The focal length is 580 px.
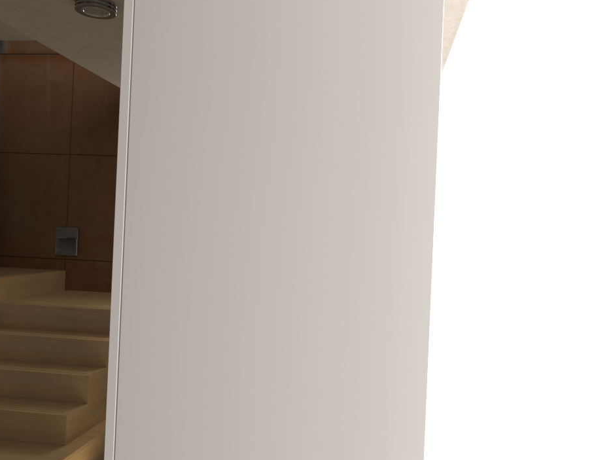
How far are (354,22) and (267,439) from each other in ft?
2.56

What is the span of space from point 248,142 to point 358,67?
244mm

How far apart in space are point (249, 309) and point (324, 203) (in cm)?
24

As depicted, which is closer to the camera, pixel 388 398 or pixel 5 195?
pixel 388 398

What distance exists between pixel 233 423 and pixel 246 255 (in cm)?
31

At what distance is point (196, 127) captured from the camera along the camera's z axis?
109 centimetres

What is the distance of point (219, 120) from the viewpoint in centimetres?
109

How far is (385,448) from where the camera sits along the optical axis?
3.41ft

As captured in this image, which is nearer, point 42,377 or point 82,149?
point 42,377

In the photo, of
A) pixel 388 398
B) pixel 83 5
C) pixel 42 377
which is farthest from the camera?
pixel 42 377

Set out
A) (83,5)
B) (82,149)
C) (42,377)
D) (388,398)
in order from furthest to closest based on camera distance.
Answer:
1. (82,149)
2. (42,377)
3. (83,5)
4. (388,398)

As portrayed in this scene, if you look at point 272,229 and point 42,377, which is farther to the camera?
point 42,377

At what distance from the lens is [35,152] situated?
5.43 m

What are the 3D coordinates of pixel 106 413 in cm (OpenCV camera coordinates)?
(-38, 35, 111)

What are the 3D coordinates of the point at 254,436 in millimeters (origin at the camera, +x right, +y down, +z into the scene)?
(-96, 382, 1072)

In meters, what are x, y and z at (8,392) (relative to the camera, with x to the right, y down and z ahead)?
(-1.96, 1.07, 3.83)

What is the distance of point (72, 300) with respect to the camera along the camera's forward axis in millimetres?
4670

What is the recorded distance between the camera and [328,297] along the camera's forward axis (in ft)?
3.46

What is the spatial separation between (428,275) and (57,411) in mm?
3256

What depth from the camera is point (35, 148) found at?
5430 millimetres

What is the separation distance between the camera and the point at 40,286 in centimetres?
500

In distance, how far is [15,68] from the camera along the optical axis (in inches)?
215

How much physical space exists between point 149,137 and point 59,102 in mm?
4851
